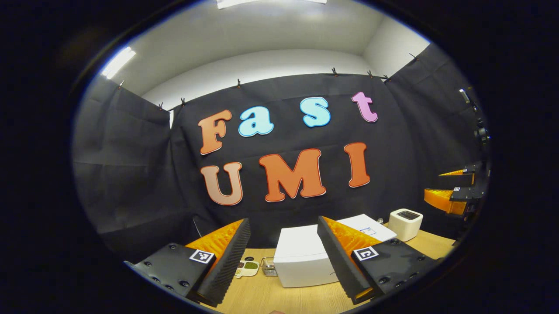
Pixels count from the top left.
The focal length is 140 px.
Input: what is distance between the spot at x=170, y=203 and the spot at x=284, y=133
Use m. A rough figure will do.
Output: about 0.91 m
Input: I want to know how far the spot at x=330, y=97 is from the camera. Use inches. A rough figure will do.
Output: about 32 in
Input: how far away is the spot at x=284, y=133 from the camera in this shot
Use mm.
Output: about 829 mm
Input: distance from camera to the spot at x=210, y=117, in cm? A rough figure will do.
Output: about 89 cm
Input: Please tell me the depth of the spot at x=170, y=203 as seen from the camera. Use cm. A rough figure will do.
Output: about 65 cm
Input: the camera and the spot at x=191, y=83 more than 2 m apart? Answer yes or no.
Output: no
